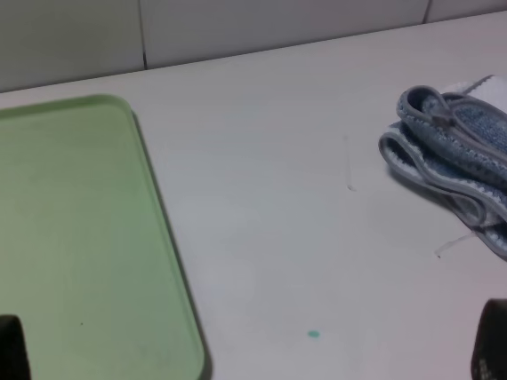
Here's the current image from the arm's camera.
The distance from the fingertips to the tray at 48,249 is 392 millimetres.
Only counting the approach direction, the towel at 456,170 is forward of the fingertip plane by 377 millimetres.
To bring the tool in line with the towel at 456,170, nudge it right.
